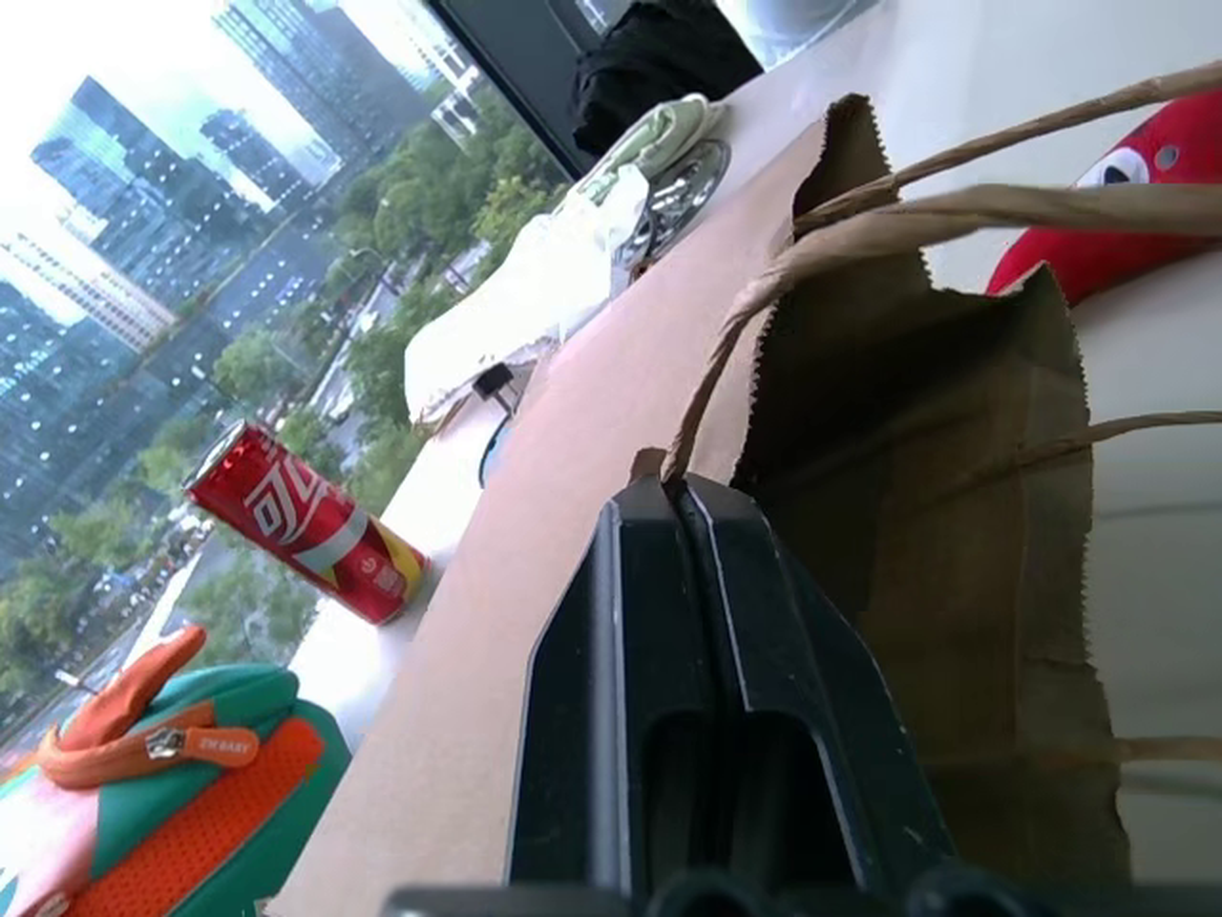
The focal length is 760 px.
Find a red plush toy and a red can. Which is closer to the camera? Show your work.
Red plush toy: pixel (1173, 148), depth: about 21.6 cm
Red can: pixel (252, 482), depth: about 43.7 cm
Compare the depths: 21.6 < 43.7
Closer to the camera: red plush toy
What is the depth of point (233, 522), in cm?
43.9
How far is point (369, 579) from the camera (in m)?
0.472
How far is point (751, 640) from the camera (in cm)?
6.4
